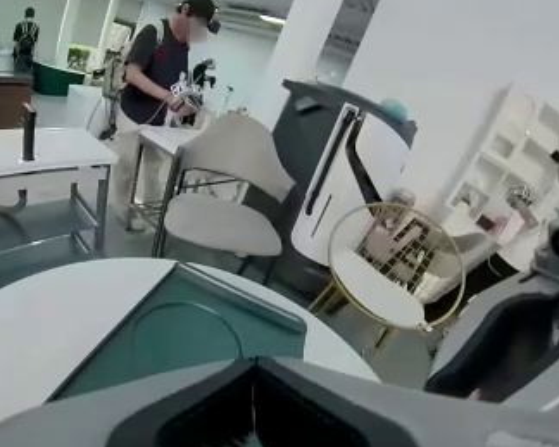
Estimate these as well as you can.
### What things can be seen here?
There are tables, a green tray-like item, a beige chair, a gold wire chair, a large dark and white object, white shelves, and people in the background.

### The point at (314, 4) or the surface at (340, 232), which one's closer?
the surface at (340, 232)

### Along the viewing direction, how far away is the surface at (235, 90) (meters)?
approx. 5.34 metres

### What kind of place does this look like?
It looks like a large indoor workspace with white walls, tables and chairs.

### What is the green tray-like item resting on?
It is resting on a white table with a curved edge.

### Given the surface at (487, 156) and the surface at (37, 220), return the one farther from the camera.
the surface at (487, 156)

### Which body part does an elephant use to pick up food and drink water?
An elephant uses its trunk to pick up food and to draw up water to drink.

